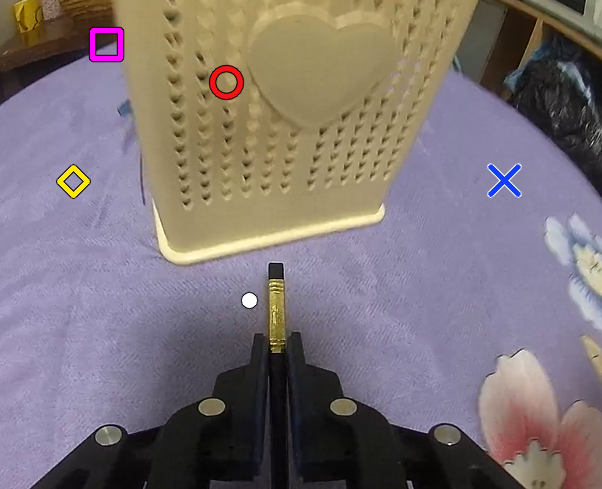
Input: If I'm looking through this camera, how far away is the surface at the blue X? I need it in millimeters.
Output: 265
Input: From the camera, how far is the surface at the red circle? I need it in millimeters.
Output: 96
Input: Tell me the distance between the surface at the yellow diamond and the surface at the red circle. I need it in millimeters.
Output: 151
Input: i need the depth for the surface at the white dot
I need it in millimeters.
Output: 152
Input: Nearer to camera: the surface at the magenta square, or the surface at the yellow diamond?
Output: surface at the yellow diamond
